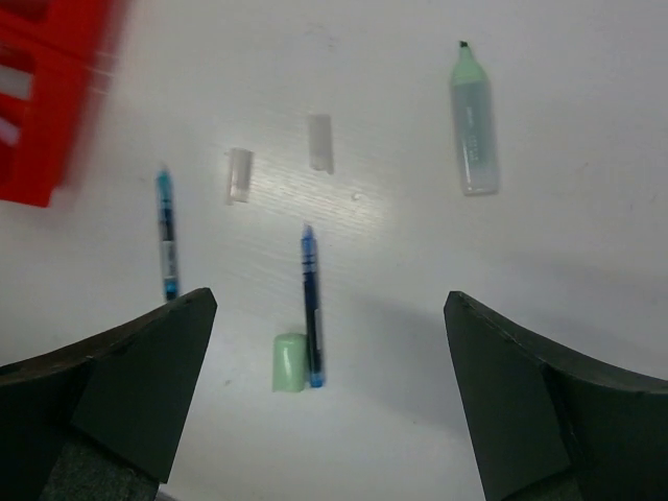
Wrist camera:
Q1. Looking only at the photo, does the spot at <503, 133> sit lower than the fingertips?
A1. no

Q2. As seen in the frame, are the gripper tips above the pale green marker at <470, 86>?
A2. no

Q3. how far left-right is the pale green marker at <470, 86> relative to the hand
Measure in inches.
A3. right: 3.6

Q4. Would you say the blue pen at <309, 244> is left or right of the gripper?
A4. left

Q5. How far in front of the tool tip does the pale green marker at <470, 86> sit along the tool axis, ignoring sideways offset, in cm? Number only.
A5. 18.0

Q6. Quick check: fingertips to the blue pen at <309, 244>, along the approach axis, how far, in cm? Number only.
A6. 11.5

